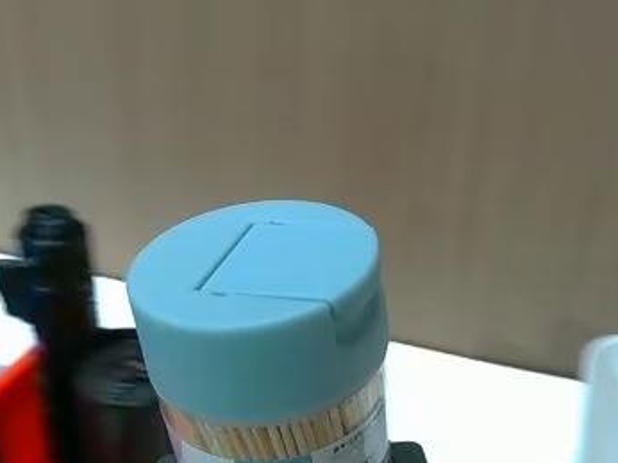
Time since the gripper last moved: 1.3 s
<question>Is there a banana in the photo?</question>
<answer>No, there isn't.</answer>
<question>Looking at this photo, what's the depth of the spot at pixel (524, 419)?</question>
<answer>47.6 cm from the camera.</answer>
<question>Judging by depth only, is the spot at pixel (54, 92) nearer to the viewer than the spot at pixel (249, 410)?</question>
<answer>no</answer>
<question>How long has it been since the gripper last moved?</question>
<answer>1.3 s</answer>
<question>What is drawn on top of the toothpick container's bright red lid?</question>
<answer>The lid is light blue, not red, and has no drawing on it.</answer>
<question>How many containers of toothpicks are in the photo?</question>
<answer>One</answer>
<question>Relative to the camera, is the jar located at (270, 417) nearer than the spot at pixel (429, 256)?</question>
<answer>yes</answer>
